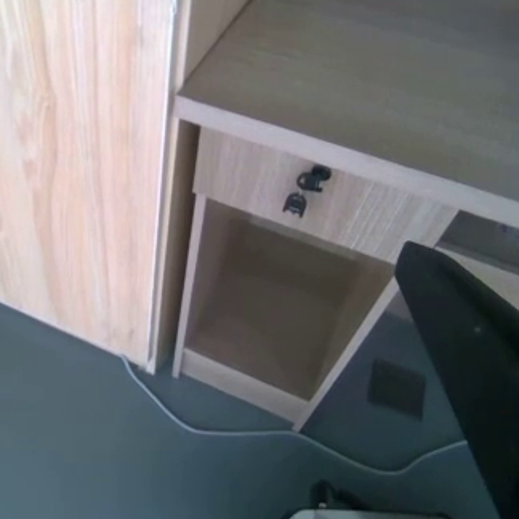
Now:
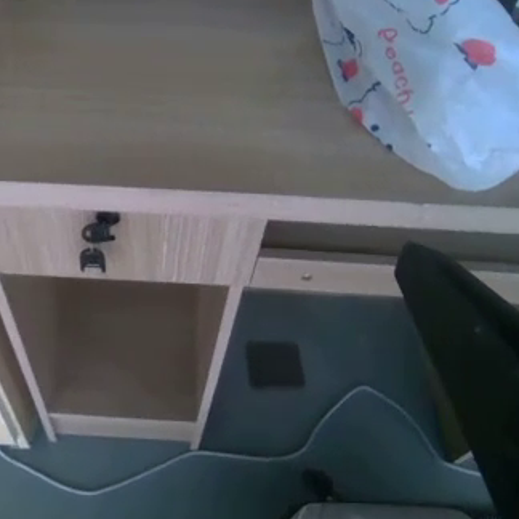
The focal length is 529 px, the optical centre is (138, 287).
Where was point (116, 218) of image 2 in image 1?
[328, 174]
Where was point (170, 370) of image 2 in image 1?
[299, 351]
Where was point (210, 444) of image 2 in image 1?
[311, 432]
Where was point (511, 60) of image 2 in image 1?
out of view
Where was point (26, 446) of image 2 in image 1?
[152, 372]
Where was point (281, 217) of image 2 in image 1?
[472, 210]
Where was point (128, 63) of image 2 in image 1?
[373, 58]
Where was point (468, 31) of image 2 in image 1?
out of view
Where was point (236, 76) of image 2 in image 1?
[467, 90]
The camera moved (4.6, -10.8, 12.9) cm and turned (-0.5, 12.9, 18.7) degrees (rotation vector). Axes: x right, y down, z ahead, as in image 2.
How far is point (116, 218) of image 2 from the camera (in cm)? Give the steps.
In image 1: (328, 174)
Lens distortion: small
Without the rotation = (328, 174) rotated by (0.5, -12.9, -18.7) degrees = (160, 140)
Disparity in y = 140 - 218 = -78 px
Pixels from centre = 140 - 287 = -147 px
Depth = (focal length × move down - pixels from centre × move ahead) / disparity = (529 × (-10.8) - (-147) × 12.9) / (-78) = (-5713.2 - (-1896.3)) / (-78) = -3816.9 / (-78) = 48.9 cm
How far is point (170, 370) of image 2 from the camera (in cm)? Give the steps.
In image 1: (299, 351)
Lens distortion: small
Without the rotation = (299, 351) rotated by (0.5, -12.9, -18.7) degrees = (188, 310)
Disparity in y = 310 - 370 = -60 px
Pixels from centre = 310 - 287 = 23 px
Depth = (focal length × move down - pixels from centre × move ahead) / disparity = (529 × (-10.8) - 23 × 12.9) / (-60) = (-5713.2 - 296.7) / (-60) = -6009.9 / (-60) = 100.2 cm
